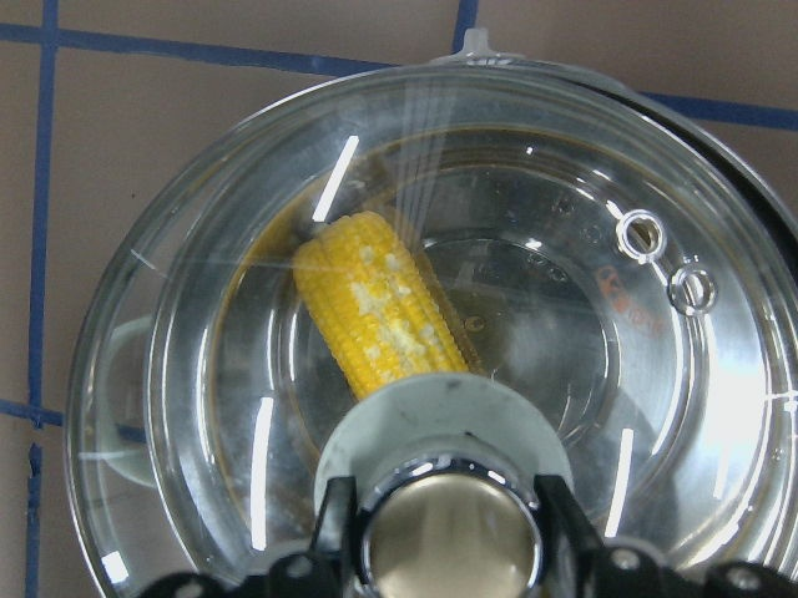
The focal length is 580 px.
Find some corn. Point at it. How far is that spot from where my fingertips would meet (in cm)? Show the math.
Where the fingertips would meet: pixel (444, 507), depth: about 16.0 cm
Corn: pixel (375, 312), depth: about 23.7 cm
Forward = object depth - fingertip depth = 23.7 - 16.0 = 7.7 cm
Right of the fingertips: about -2.2 cm
Down from the fingertips: about -5.2 cm
Total distance = sqrt(forward^2 + right^2 + down^2) = sqrt(7.7^2 + (-2.2)^2 + (-5.2)^2) = 9.5 cm
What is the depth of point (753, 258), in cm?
19.5
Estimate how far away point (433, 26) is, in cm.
30.7
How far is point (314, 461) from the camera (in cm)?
26.1
